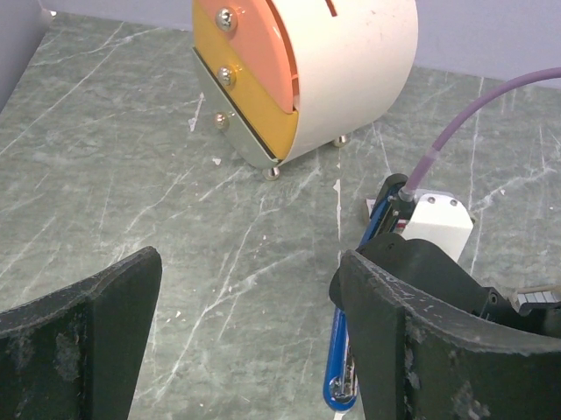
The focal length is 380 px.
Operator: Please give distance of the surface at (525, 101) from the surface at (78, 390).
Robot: 82 cm
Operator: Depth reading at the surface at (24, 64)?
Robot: 60 cm
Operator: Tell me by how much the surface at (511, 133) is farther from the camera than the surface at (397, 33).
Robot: 26 cm
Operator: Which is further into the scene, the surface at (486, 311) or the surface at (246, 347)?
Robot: the surface at (246, 347)
